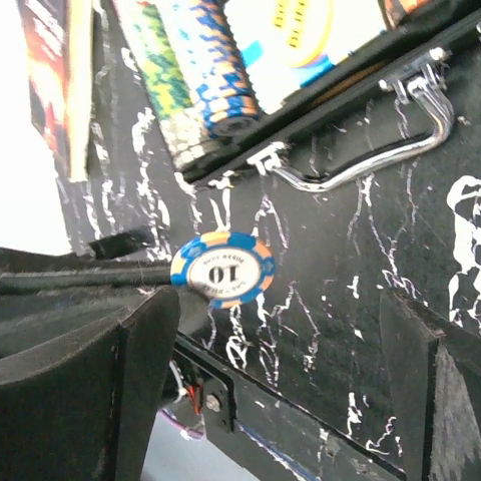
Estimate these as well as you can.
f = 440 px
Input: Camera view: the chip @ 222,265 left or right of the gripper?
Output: Left.
